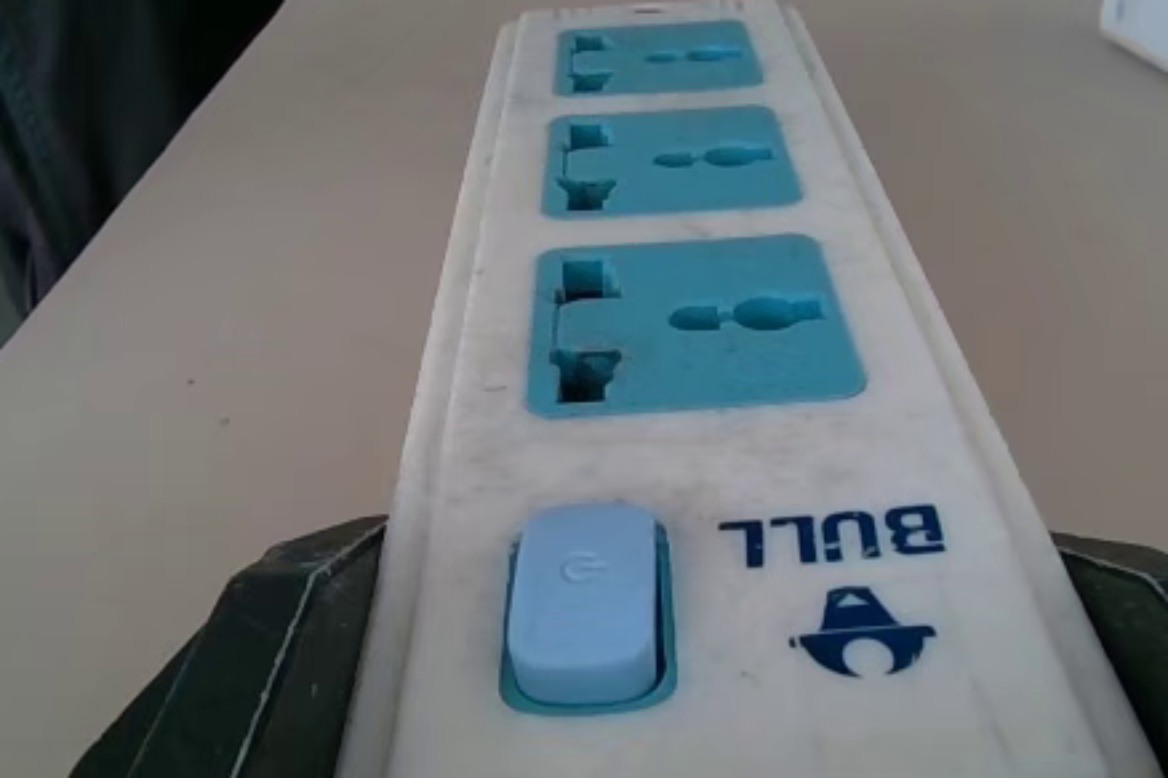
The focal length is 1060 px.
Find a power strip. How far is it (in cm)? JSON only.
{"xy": [745, 715], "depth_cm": 7.2}
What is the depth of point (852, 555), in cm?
8.2
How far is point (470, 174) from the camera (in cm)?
14.7
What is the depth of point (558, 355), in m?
0.108
